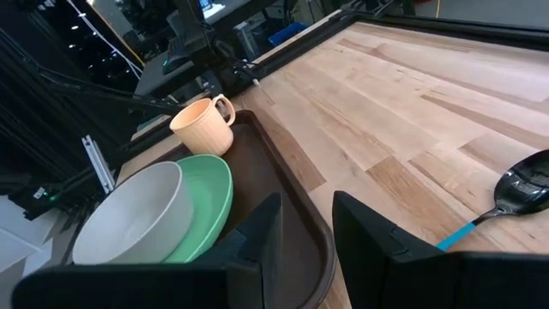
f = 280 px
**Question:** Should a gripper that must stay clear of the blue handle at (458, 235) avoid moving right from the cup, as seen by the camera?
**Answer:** Yes

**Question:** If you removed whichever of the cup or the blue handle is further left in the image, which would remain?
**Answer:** The blue handle

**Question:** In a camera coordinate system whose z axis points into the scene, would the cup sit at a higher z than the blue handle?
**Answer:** Yes

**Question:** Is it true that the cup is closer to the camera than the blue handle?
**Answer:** No

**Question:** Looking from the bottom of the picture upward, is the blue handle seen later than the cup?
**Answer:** No

